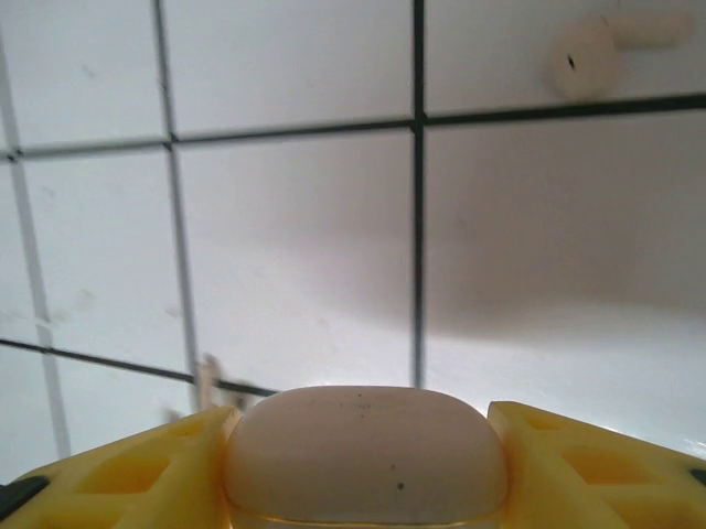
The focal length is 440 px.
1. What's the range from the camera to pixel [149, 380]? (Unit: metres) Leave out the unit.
0.202
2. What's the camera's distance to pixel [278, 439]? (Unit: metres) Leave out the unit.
0.073
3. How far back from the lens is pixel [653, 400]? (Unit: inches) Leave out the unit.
4.8
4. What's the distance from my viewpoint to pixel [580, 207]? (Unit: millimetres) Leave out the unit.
120
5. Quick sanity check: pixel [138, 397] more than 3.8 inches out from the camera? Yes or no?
Yes.
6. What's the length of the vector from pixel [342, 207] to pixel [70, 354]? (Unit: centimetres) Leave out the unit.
17.3
